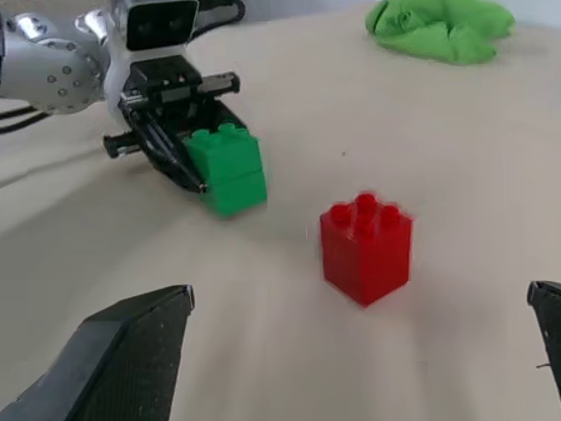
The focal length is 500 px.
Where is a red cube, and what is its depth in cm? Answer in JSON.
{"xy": [365, 232], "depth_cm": 20.9}
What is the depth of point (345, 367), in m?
0.197
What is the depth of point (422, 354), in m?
0.201
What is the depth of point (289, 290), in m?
0.239
